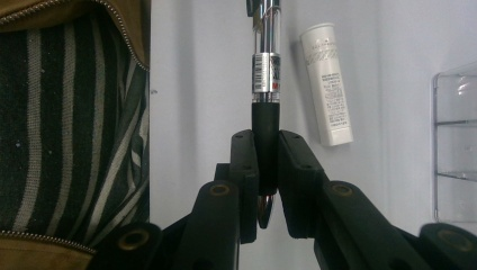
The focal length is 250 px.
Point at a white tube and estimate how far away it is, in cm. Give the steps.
Location: (318, 42)
Edges: (316, 26), (336, 144)
Apparent span = √((336 − 316)² + (144 − 26)²) = 120 px
Real span ≈ 8.7 cm
Depth = focal length × real span ÷ apparent span = 250 × 8.7 ÷ 120 = 18.1 cm
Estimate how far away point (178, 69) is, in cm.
19.4
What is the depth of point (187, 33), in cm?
19.5
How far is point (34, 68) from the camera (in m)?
0.171
